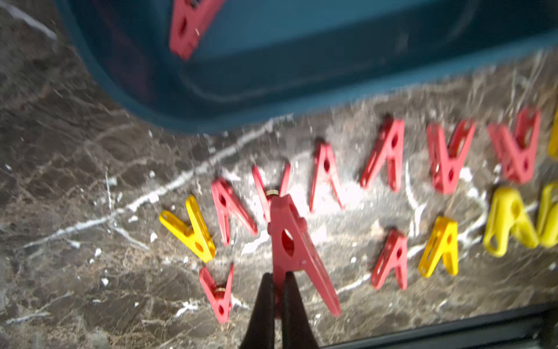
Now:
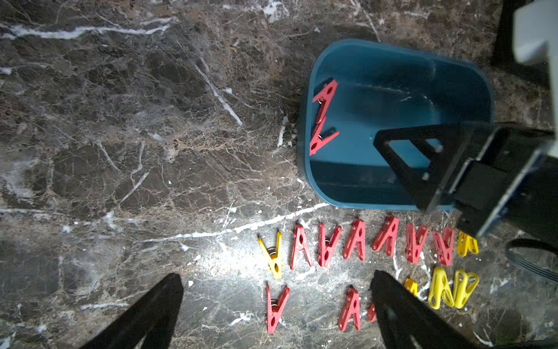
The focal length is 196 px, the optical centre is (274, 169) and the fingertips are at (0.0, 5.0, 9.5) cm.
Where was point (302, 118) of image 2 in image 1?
out of view
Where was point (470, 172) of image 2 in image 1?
out of view
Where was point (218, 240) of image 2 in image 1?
[112, 226]
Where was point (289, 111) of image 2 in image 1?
out of view
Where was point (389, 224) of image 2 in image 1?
[385, 138]
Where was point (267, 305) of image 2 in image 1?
[207, 293]
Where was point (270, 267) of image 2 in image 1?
[190, 247]
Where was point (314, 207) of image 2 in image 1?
[237, 144]
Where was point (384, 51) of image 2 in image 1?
out of view
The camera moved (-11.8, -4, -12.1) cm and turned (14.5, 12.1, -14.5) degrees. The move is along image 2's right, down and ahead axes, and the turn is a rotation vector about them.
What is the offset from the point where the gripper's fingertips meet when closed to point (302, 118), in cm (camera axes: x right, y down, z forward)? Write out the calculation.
In image 1: out of view, so can't triangulate
Depth ≈ 22.0 cm
Right of the camera ≈ 3.2 cm
Down from the camera ≈ -5.4 cm
Offset = (right, down, depth) − fingertips = (3.2, -5.4, 22.0) − (0.0, 5.0, 9.5) = (3.2, -10.4, 12.5) cm
If I closed now, would that point be between the fingertips? no
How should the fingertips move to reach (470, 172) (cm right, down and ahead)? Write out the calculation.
In image 1: out of view, so can't triangulate
Depth ≈ 12.8 cm
Right of the camera = (x − centre x) × depth / focal length = (470 − 274) × 12.8 / 196 = 12.8 cm
Down from the camera = (y − centre y) × depth / focal length = (172 − 169) × 12.8 / 196 = 0.2 cm
Offset = (right, down, depth) − fingertips = (12.8, 0.2, 12.8) − (0.0, 5.0, 9.5) = (12.8, -4.8, 3.3) cm
If I closed now, would that point be between the fingertips? no
